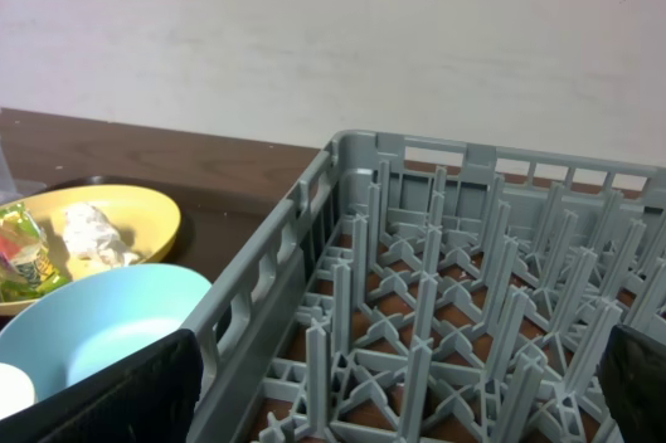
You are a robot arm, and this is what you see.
Along the gripper's pointing direction, the blue bowl near (121, 317) lies ahead of the fingertips by 16.0 centimeters.
Straight-line range from the fingertips to the plate near (134, 217): 42.1 centimeters.
Taken left-right from the claw, the blue bowl near (121, 317) is located 19.6 centimeters to the left.
